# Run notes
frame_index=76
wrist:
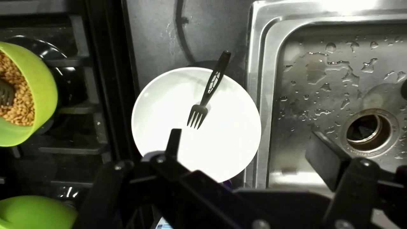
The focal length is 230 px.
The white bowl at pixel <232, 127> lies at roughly 35.0 centimeters from the camera.
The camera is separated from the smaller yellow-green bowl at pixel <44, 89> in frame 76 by 25.2 centimeters.
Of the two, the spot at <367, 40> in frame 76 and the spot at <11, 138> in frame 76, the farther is the spot at <367, 40> in frame 76.
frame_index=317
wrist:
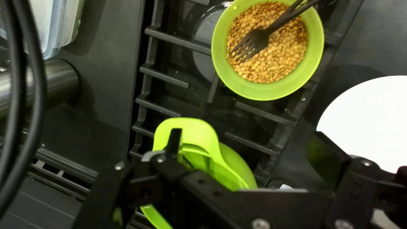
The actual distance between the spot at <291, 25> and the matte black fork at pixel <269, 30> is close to 3.1 centimeters.
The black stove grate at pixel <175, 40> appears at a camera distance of 33.6 centimeters.
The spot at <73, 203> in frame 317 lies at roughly 54.2 centimeters from the camera.
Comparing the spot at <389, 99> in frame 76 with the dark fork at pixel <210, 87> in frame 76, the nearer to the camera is the dark fork at pixel <210, 87> in frame 76.
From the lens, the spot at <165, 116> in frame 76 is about 34.3 centimeters away.
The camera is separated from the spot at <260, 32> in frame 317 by 27.7 centimeters.
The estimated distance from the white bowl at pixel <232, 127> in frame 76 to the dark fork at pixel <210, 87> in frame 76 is 8.0 centimeters.
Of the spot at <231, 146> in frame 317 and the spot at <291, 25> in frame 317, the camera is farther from the spot at <231, 146> in frame 317.
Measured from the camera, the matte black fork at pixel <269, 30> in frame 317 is 26.2 centimeters away.
